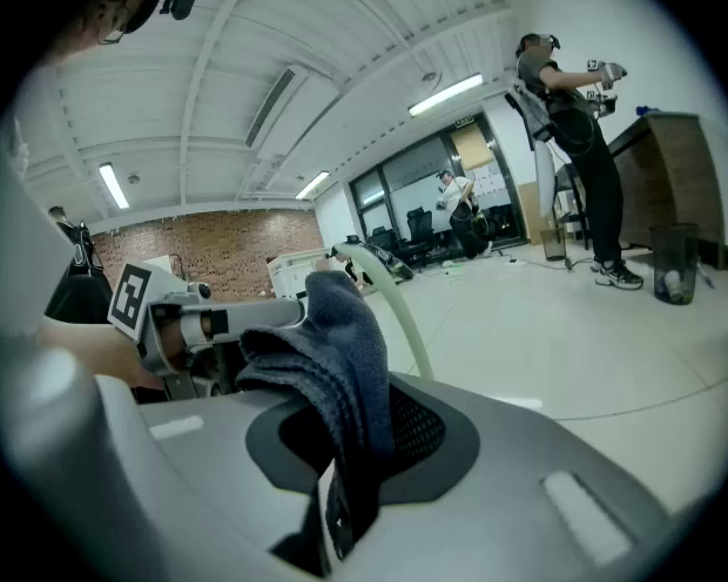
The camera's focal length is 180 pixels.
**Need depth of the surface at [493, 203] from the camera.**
2.50 m

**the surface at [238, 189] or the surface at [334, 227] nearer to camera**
The surface at [238, 189]

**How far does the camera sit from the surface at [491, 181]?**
2.39 m

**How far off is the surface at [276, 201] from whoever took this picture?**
4.21 m

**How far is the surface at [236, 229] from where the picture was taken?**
3.52 m

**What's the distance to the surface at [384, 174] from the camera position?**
3.73 m

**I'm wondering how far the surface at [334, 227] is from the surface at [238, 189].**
2.55 m

